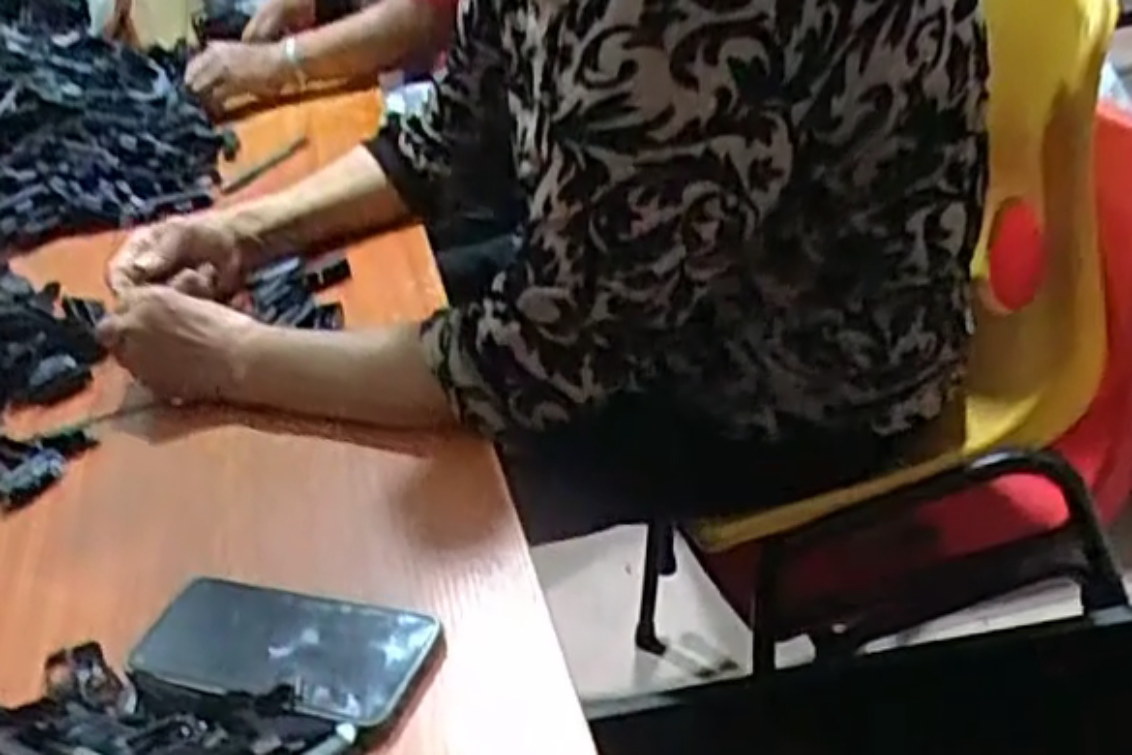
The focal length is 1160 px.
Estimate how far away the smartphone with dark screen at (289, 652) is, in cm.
59.8
